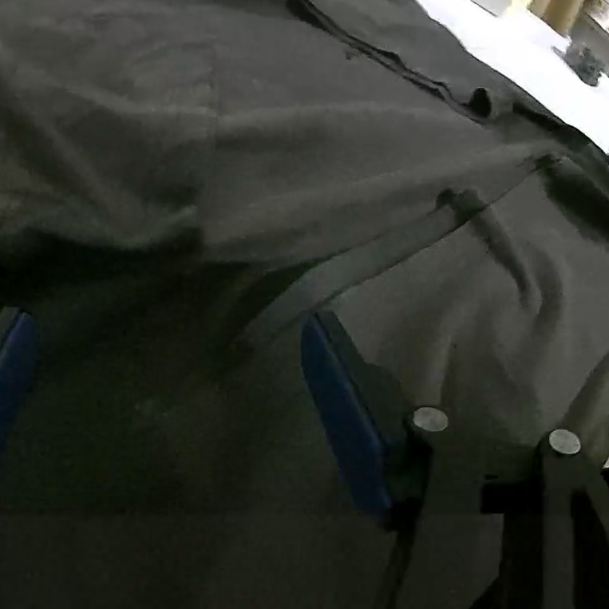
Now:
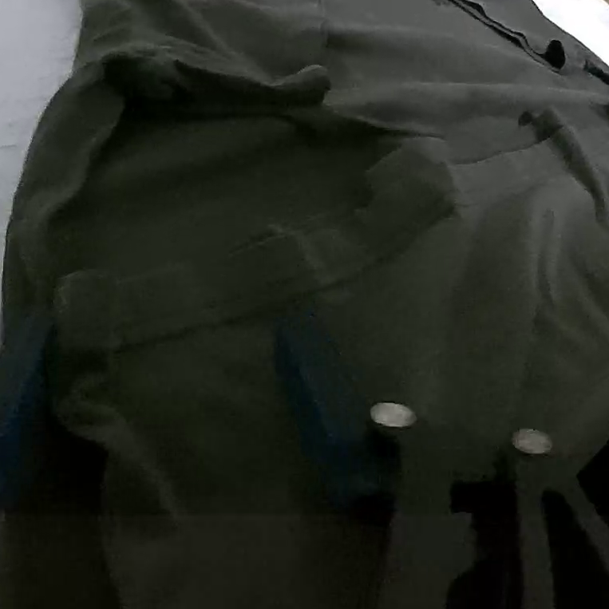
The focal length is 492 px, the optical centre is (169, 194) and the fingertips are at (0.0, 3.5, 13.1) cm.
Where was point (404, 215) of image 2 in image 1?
[290, 368]
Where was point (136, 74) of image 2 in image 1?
out of view
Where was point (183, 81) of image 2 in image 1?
[36, 248]
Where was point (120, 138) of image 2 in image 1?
out of view
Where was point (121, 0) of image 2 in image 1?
out of view
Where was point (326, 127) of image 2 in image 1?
[204, 277]
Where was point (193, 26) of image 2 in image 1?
[55, 158]
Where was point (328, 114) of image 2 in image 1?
[205, 262]
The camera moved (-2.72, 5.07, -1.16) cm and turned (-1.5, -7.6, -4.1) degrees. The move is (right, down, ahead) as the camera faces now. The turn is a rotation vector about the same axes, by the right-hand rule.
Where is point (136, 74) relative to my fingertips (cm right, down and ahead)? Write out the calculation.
Same point in image 1: out of view, so can't triangulate
Estimated depth ≈ 16.8 cm
Right of the camera = (x − centre x) × depth ÷ focal length = (136 − 169) × 16.8 ÷ 492 = -1.1 cm
Down from the camera = (y − centre y) × depth ÷ focal length = (74 − 194) × 16.8 ÷ 492 = -4.1 cm
Offset = (right, down, depth) − fingertips = (-1.1, -4.1, 16.8) − (0.0, 3.5, 13.1) = (-1.1, -7.6, 3.7) cm
Between the fingers? no
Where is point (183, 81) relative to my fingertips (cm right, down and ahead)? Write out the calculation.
Same point in image 1: (36, 248)
Lens distortion: small
With the camera's turn undone = (36, 248) rotated by (1.5, 7.6, 4.1) degrees = (101, 227)
Parallax in y = 227 − 81 = 146 px
Pixels from centre = 227 − 194 = 33 px
Depth = (focal length × move down − pixels from centre × move ahead) ÷ parallax = (492 × 5.07 − 33 × (-1.16)) ÷ 146 = (2494.44 − (-38.28)) ÷ 146 = 2532.72 ÷ 146 = 17.3 cm
Right of the camera = (x − centre x) × depth ÷ focal length = (183 − 169) × 17.3 ÷ 492 = 0.5 cm
Down from the camera = (y − centre y) × depth ÷ focal length = (81 − 194) × 17.3 ÷ 492 = -4.0 cm
Offset = (right, down, depth) − fingertips = (0.5, -4.0, 17.3) − (0.0, 3.5, 13.1) = (0.5, -7.5, 4.2) cm
Between the fingers? no
